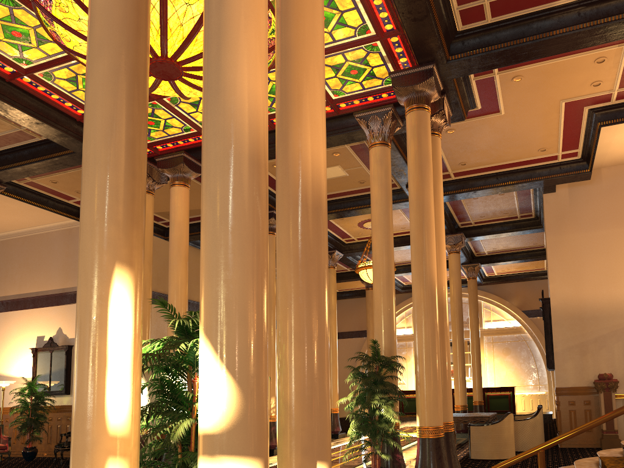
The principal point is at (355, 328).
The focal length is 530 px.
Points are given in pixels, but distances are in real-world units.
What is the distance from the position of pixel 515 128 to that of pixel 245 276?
348 inches

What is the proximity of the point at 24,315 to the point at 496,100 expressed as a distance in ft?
43.7

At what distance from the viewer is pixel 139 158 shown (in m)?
3.10

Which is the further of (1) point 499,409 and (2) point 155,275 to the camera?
(1) point 499,409

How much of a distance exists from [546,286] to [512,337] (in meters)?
2.62

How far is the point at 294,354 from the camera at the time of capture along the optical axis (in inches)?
132

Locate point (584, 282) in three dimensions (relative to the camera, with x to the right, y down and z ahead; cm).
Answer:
(523, -105, 1205)

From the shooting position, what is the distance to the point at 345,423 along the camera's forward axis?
72.6ft

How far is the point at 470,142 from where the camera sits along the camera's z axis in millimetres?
10450

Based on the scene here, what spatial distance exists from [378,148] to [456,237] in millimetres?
7392

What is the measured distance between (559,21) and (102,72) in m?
6.10

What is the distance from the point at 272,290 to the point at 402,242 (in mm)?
5388

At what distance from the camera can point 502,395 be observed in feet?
66.6

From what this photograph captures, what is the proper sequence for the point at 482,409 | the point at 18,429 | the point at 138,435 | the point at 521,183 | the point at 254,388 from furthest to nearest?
the point at 482,409 → the point at 18,429 → the point at 521,183 → the point at 138,435 → the point at 254,388

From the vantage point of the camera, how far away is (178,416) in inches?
144

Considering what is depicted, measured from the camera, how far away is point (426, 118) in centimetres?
749

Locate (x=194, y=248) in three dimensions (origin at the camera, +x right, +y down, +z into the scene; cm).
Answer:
(-496, -246, 1640)

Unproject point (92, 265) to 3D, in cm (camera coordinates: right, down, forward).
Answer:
(-144, -34, 291)

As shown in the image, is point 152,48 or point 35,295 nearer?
point 152,48

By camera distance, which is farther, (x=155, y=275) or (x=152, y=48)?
(x=155, y=275)

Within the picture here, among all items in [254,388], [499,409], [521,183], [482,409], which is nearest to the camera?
[254,388]

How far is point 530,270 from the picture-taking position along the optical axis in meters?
22.2

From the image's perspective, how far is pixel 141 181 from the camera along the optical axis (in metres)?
3.11
